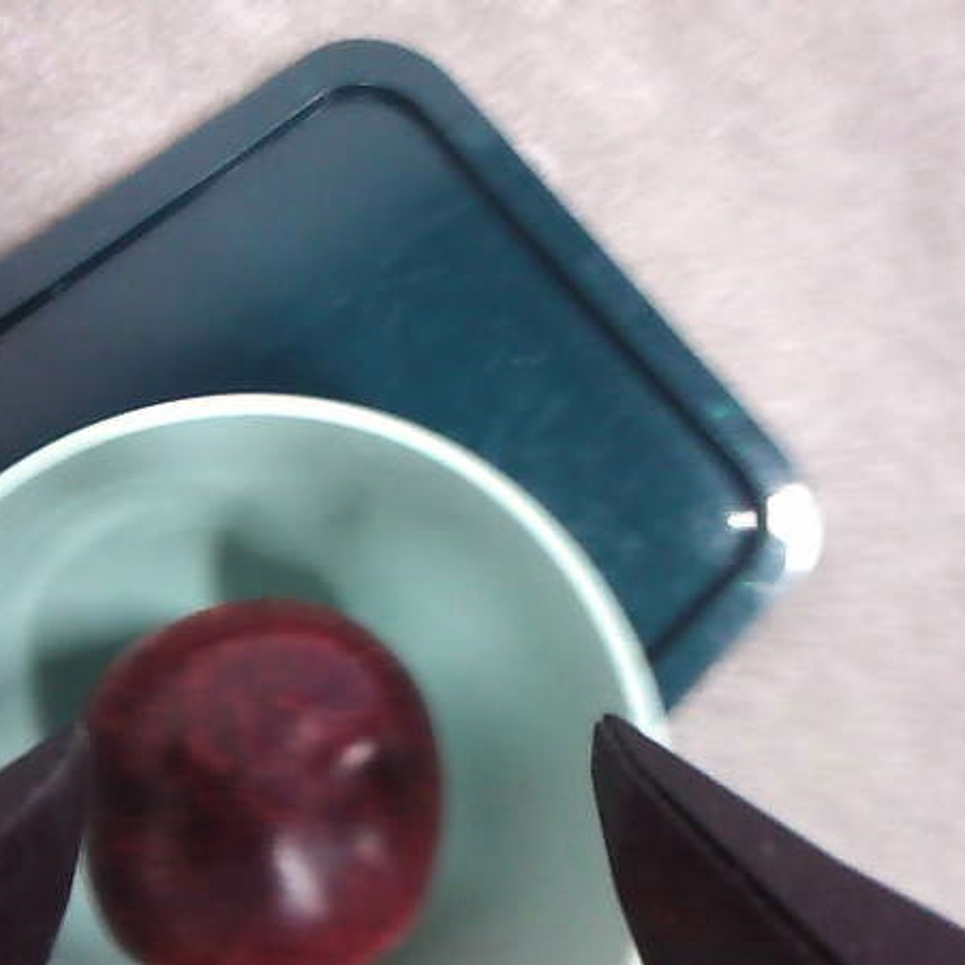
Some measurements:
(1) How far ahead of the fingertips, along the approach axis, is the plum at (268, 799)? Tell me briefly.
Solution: Close to 1.1 cm.
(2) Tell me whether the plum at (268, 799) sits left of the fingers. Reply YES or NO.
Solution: YES
